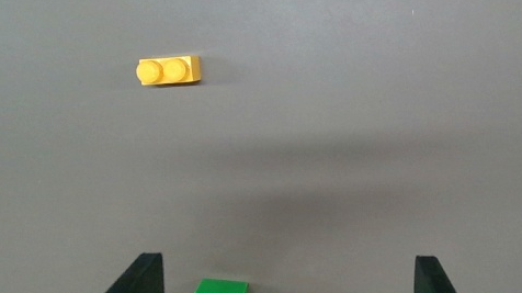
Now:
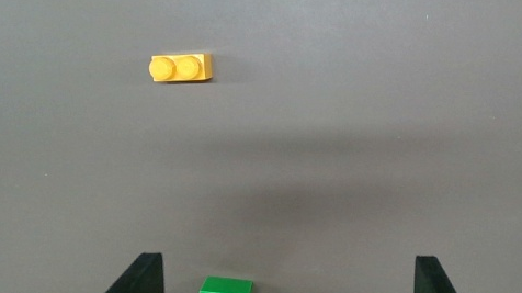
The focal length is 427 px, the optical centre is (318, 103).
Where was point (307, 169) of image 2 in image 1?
[298, 168]
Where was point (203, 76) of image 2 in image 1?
[190, 78]
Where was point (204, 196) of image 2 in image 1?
[196, 199]
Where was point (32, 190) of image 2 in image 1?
[26, 197]
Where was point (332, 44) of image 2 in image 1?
[319, 42]
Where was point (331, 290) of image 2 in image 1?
[327, 289]
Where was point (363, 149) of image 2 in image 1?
[354, 147]
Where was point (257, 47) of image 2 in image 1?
[244, 48]
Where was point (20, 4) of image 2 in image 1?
[8, 13]
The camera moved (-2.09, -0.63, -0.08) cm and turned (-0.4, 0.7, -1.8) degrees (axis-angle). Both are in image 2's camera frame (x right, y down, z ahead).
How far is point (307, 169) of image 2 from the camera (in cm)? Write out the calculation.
Match in image 1: (298, 168)
Lens distortion: small
Corrected for the turn = (298, 168) rotated by (0.4, -0.7, 1.8) degrees = (291, 164)
Shift in x = 291 - 307 = -16 px
Pixels from centre = 291 - 318 = -27 px
Depth = (focal length * move right - pixels from centre * move ahead) / shift = (427 * (-2.09) - (-27) * (-0.08)) / (-16) = (-892.43 - 2.16) / (-16) = -894.59 / (-16) = 55.9 cm
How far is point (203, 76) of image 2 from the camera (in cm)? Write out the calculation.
Match in image 1: (190, 78)
Lens distortion: small
Corrected for the turn = (190, 78) rotated by (0.4, -0.7, 1.8) degrees = (185, 71)
Shift in x = 185 - 203 = -18 px
Pixels from centre = 185 - 318 = -133 px
Depth = (focal length * move right - pixels from centre * move ahead) / shift = (427 * (-2.09) - (-133) * (-0.08)) / (-18) = (-892.43 - 10.64) / (-18) = -903.07 / (-18) = 50.2 cm
